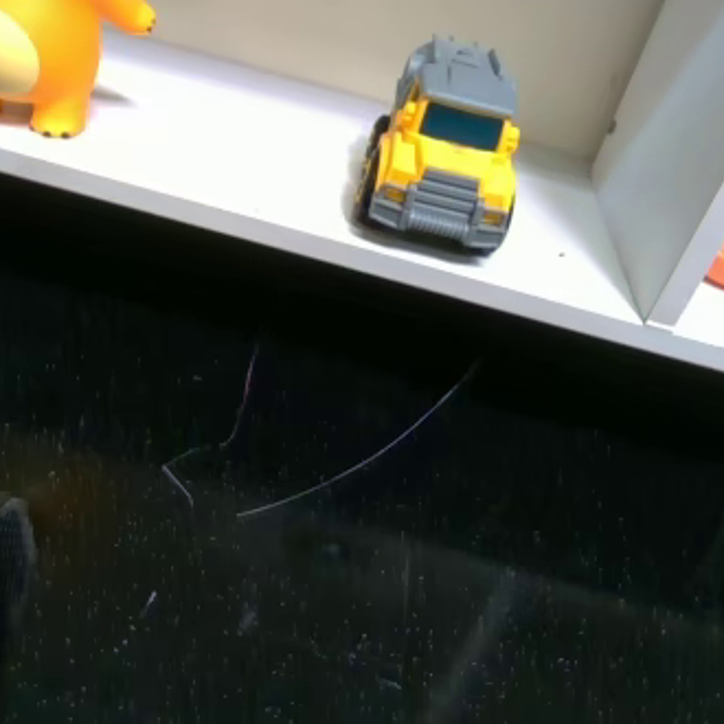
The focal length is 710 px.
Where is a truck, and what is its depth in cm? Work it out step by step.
Location: (448, 143)
Opposite edges: (427, 233), (477, 44)
Span in the image = sqrt((477 - 427)^2 + (233 - 44)^2) = 196 px
Physical span ≈ 8.1 cm
Depth = focal length * physical span / span in the image = 710 * 8.1 / 196 = 29.3 cm
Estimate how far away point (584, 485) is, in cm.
34.7
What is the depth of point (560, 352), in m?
0.439
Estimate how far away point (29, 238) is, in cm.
41.8
